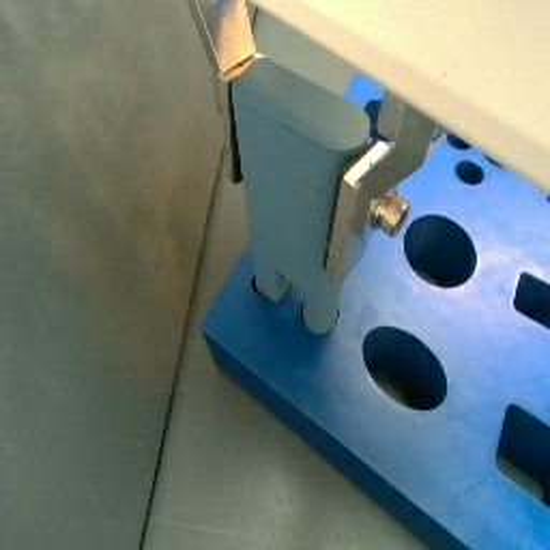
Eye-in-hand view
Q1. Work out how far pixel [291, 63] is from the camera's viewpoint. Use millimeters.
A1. Depth: 394 millimeters.

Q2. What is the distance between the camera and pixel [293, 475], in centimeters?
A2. 21.5 centimeters from the camera.

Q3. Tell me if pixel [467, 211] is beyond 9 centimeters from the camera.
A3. yes

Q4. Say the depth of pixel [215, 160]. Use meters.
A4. Maybe 0.328 meters.

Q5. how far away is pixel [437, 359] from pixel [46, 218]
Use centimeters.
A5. Around 24.1 centimeters.

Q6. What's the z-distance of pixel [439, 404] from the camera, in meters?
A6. 0.177 meters.

